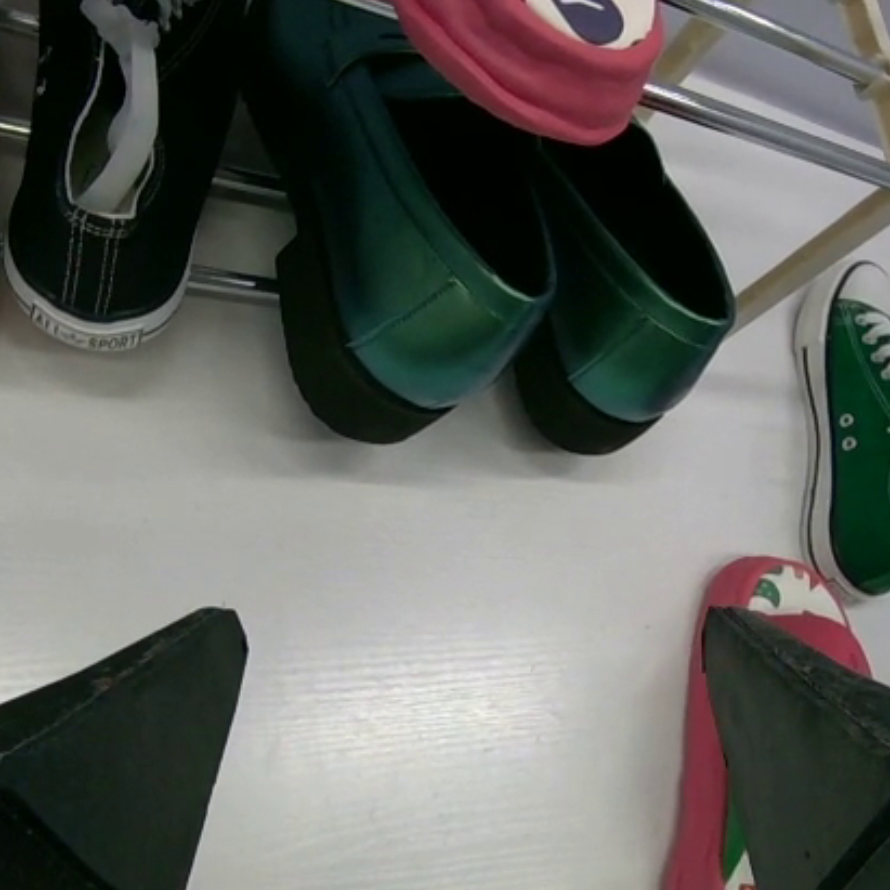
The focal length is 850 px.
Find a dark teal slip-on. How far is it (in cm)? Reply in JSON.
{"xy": [419, 269], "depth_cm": 31.1}
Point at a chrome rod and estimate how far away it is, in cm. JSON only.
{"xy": [761, 29], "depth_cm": 34.7}
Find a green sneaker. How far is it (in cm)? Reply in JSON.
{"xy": [875, 410], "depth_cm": 53.3}
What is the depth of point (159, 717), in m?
0.116
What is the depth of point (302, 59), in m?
0.356
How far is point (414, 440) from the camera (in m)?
0.430
